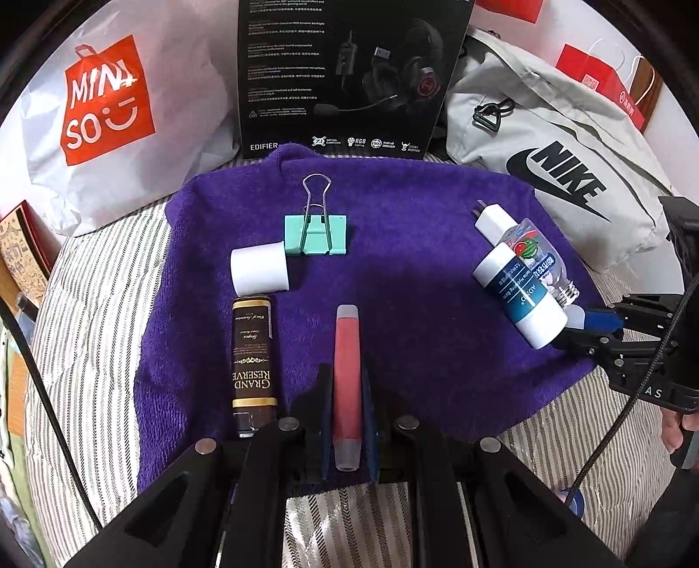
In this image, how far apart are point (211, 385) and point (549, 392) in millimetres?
212

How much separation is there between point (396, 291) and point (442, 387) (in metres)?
0.068

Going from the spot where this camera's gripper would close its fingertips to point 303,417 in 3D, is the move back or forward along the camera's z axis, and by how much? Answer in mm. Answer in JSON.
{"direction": "back", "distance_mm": 45}

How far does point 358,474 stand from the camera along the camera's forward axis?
110mm

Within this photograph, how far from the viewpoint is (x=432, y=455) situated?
64 millimetres

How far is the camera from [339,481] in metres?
0.109

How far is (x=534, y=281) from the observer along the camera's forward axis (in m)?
0.149

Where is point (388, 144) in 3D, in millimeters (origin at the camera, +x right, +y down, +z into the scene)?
(47, -177, 259)

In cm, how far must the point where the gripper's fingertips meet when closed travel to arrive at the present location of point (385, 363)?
2.9

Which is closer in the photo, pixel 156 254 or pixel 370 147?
pixel 156 254

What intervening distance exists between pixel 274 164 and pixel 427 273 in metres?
0.139

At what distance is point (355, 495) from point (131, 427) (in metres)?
0.136

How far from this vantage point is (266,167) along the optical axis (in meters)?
0.174

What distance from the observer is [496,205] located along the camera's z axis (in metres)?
0.203

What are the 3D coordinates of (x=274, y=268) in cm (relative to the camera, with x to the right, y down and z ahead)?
(-3.9, -1.9, 14.1)

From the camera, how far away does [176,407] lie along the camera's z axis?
0.296ft

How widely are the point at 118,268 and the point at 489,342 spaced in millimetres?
289

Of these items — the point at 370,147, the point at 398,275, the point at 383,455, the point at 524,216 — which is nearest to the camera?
the point at 383,455

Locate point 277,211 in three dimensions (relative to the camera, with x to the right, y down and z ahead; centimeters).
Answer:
(-5.1, -6.9, 18.7)

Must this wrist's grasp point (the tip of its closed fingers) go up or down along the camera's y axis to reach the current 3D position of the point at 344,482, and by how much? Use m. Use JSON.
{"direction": "down", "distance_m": 0.051}

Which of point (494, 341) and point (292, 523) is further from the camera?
point (494, 341)

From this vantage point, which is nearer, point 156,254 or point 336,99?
point 156,254

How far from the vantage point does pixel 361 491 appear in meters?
0.114

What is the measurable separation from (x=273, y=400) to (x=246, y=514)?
0.079 meters

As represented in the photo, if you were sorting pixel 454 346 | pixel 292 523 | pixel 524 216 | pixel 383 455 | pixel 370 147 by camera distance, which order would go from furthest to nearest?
pixel 370 147
pixel 524 216
pixel 454 346
pixel 292 523
pixel 383 455

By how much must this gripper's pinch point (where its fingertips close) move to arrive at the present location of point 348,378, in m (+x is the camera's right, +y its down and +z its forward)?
(0.002, -0.002, -0.016)

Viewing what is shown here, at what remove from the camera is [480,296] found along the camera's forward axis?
181mm
